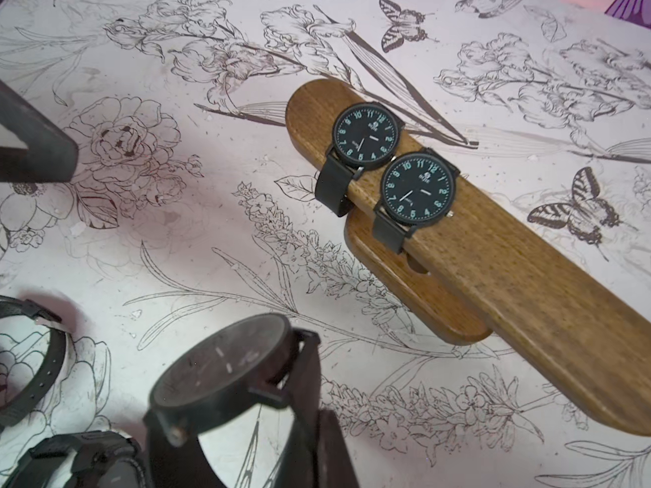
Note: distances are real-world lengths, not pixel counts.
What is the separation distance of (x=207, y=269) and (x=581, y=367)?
9.21 inches

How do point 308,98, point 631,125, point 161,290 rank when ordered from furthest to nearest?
1. point 631,125
2. point 161,290
3. point 308,98

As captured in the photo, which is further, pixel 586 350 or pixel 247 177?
pixel 247 177

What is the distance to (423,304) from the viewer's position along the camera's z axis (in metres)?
0.24

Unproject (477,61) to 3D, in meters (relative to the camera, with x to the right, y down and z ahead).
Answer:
(0.167, -0.187, 0.375)

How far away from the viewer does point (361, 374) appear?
23.2cm

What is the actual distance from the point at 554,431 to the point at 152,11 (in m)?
0.53

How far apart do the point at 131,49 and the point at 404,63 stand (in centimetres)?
29.4

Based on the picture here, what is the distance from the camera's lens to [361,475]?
0.681ft

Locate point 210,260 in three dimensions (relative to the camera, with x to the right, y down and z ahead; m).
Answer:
(-0.090, 0.012, 0.258)

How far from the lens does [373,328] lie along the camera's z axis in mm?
246

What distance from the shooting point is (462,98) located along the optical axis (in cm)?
35.0

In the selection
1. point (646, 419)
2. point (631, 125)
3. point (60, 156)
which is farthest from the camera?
point (631, 125)

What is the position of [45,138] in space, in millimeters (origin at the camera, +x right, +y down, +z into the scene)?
(-99, -35, 114)

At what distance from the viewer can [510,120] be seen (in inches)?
13.43

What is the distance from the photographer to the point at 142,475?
18.9 centimetres

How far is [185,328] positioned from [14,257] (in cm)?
14.6

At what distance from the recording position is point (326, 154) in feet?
0.67

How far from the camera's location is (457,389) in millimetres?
233

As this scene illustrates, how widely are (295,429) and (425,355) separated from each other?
177 millimetres

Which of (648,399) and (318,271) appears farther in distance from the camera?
(318,271)

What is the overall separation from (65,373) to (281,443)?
15.1cm

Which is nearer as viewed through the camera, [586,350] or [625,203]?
[586,350]
